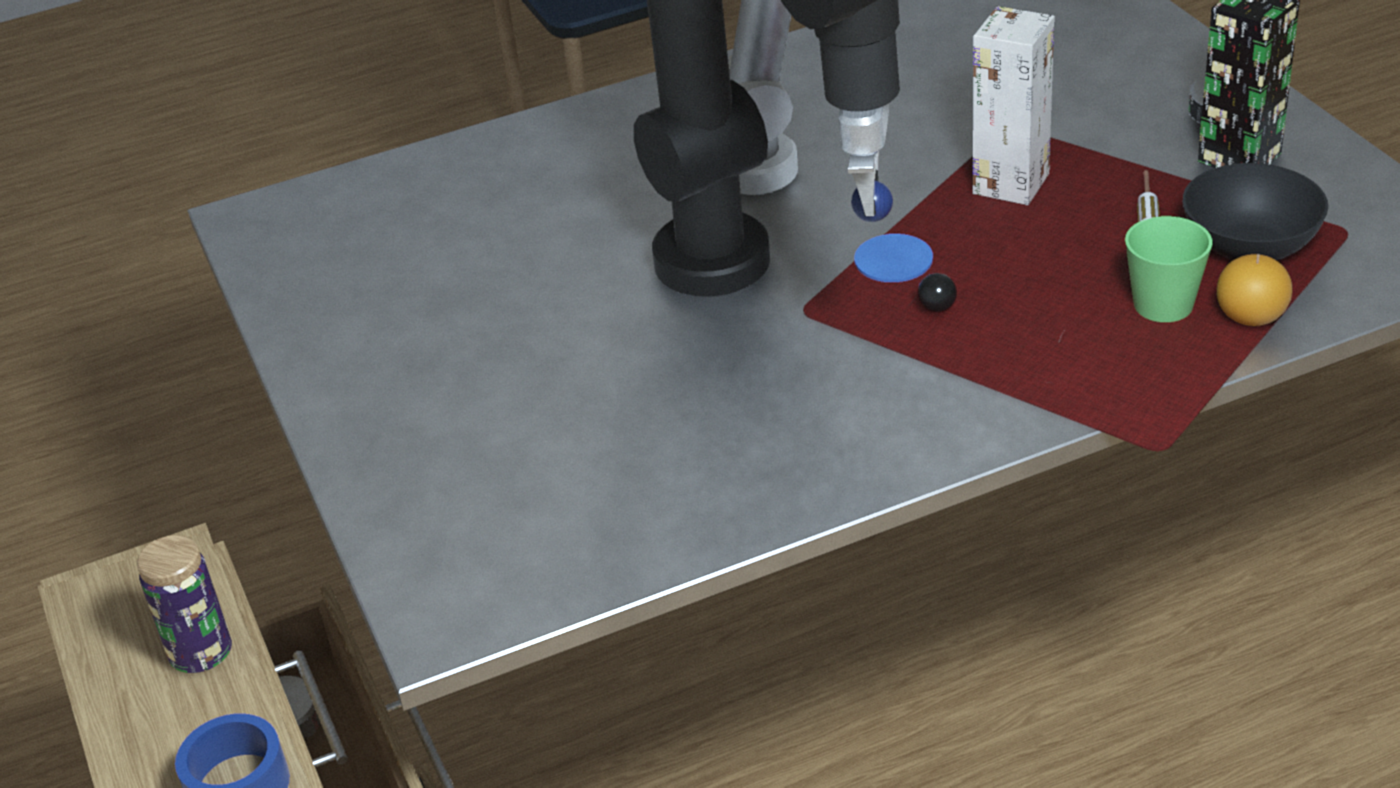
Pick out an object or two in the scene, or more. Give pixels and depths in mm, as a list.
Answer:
- bowl (1255, 209): 2229 mm
- ball (880, 203): 1879 mm

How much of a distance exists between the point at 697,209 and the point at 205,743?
0.765m

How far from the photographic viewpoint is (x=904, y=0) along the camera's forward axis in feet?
8.863

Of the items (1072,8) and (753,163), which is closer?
(753,163)

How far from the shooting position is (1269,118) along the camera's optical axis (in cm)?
227.1

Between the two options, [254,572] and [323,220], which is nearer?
[323,220]

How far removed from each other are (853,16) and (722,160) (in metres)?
0.404

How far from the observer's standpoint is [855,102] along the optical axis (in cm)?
179.5

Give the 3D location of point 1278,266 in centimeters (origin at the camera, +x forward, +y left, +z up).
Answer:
(205.8, -60.1, 13.2)

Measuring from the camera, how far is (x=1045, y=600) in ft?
9.185

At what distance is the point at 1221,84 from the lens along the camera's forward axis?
225.6 cm

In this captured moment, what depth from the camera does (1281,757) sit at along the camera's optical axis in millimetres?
2550

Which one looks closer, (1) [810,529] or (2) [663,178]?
(1) [810,529]

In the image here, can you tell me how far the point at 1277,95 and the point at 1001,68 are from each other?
0.332 m

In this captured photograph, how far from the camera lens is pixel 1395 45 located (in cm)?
387.6

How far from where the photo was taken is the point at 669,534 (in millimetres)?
1919

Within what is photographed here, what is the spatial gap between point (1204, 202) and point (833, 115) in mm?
498

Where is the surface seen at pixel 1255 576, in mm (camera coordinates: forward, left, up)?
(2802, -785, -258)
